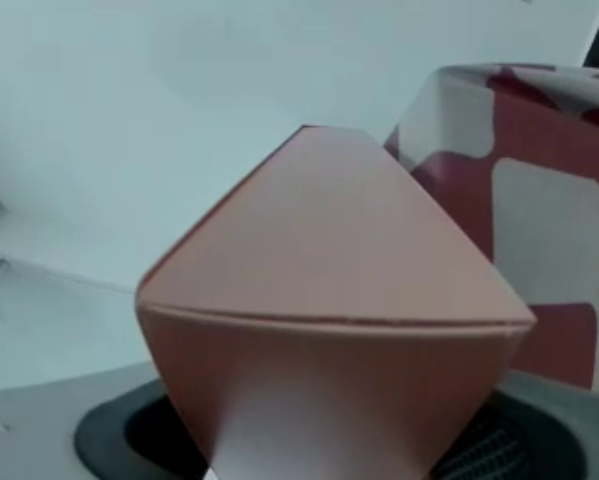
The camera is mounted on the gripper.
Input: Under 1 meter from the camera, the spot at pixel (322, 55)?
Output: yes
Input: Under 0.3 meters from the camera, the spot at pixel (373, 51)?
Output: no
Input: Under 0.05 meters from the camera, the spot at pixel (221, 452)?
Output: no
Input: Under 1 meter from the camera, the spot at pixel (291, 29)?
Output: yes
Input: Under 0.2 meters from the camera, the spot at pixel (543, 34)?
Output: no
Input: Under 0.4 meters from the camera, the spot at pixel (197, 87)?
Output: no
